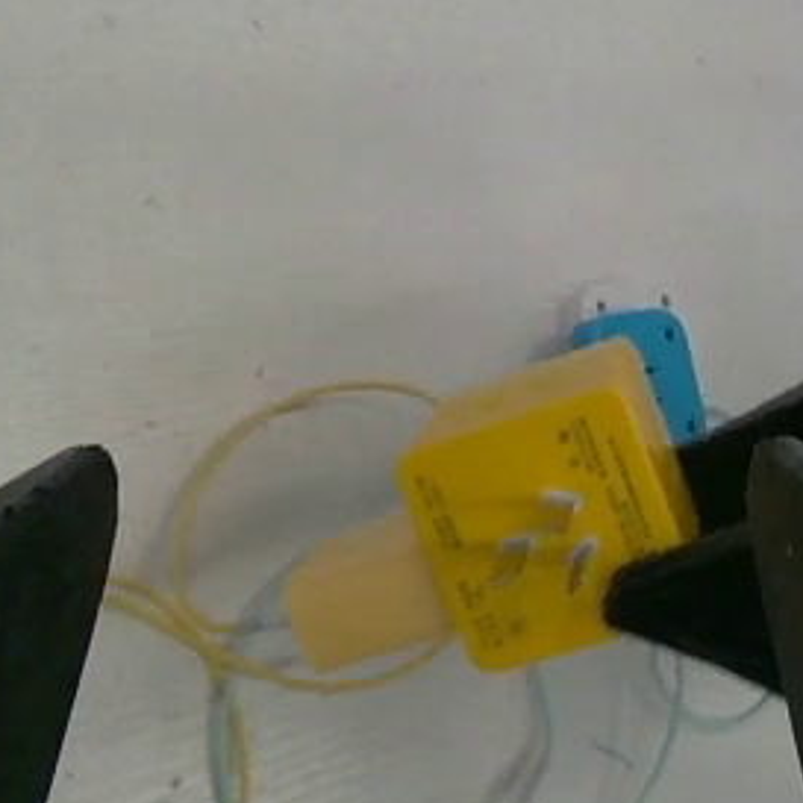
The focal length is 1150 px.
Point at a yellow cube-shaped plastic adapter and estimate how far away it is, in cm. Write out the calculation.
Pixel: (542, 477)
Endpoints: (503, 379), (604, 640)
Apparent size = sqrt((604 - 503)**2 + (640 - 379)**2) = 280 px
Physical size ~ 6.9 cm
Depth = focal length * physical size / apparent size = 1150 * 6.9 / 280 = 28.3 cm
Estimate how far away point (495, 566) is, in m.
0.28
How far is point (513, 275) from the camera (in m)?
0.49
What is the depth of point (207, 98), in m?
0.42
